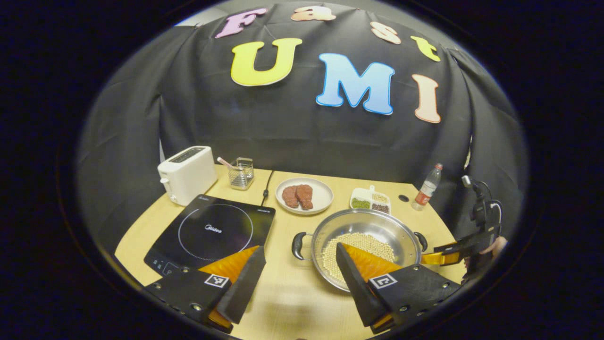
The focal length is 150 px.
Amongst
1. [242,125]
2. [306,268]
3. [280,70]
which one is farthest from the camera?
[242,125]

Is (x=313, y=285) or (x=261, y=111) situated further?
(x=261, y=111)

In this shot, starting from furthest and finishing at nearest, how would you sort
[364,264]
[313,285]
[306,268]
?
[306,268], [313,285], [364,264]

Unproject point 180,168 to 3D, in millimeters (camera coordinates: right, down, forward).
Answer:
(-388, -18, 369)

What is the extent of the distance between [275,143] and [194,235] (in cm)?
56.6

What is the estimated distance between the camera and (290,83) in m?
0.558

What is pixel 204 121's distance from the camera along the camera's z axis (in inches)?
25.26

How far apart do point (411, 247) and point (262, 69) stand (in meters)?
0.921

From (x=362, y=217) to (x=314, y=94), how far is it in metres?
0.587

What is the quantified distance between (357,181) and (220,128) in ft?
2.511

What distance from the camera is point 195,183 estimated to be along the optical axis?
44.9 cm

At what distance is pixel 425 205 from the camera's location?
47.4 cm

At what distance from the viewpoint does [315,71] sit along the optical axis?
1.723ft

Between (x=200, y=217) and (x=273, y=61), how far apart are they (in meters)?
0.753

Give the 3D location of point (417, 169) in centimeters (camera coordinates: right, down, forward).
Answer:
(70.7, -2.8, 71.6)

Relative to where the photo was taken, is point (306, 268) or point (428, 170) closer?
point (306, 268)

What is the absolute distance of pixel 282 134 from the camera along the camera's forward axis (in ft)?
2.237

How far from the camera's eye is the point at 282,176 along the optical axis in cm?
70.5

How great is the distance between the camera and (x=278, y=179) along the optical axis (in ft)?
2.218

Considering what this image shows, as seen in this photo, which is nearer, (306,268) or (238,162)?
(306,268)

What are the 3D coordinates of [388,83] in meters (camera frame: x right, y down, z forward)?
(0.426, -0.498, 0.517)

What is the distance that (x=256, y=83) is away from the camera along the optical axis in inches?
21.77

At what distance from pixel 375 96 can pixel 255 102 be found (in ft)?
1.857
